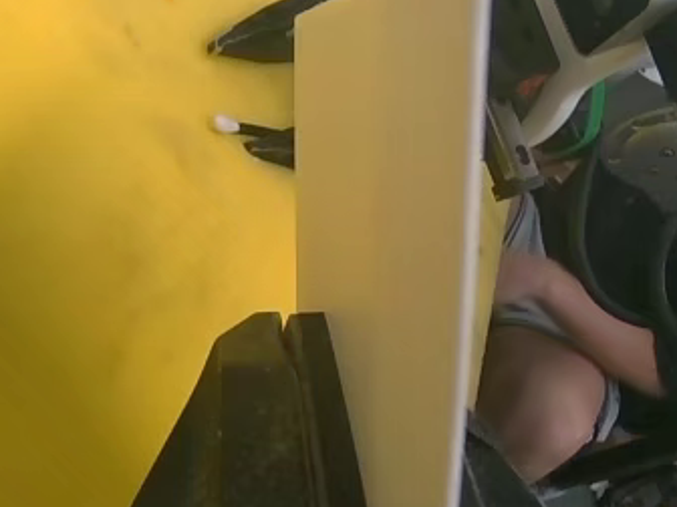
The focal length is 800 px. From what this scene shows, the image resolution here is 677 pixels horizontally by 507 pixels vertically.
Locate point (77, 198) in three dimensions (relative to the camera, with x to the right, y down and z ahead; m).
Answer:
(-0.052, -0.011, 0.152)

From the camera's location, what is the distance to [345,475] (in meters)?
0.063

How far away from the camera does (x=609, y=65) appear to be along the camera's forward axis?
0.244m

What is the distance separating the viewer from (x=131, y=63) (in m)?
0.189

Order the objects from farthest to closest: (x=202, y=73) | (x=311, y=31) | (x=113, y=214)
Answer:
(x=202, y=73) → (x=113, y=214) → (x=311, y=31)

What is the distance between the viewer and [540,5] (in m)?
0.252

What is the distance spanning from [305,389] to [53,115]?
110 millimetres

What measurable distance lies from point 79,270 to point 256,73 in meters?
0.113

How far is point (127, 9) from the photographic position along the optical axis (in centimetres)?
19.9

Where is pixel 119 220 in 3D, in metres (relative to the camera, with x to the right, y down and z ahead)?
(-0.045, -0.007, 0.159)

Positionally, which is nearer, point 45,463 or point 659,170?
point 45,463

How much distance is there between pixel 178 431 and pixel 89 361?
6.7 centimetres

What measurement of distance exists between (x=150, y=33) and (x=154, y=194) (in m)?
0.054

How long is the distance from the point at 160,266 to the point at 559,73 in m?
0.150

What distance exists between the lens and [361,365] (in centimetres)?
6.6

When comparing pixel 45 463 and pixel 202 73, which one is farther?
pixel 202 73

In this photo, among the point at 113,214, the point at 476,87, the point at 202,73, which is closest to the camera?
the point at 476,87

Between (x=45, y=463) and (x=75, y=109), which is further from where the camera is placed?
(x=75, y=109)

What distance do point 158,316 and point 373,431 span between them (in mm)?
100

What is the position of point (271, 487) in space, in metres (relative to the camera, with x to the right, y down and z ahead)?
(-0.005, 0.018, 0.061)

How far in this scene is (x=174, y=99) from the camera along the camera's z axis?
196 millimetres

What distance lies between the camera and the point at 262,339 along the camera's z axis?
8.2cm

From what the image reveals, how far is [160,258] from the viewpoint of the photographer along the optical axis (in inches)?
6.42
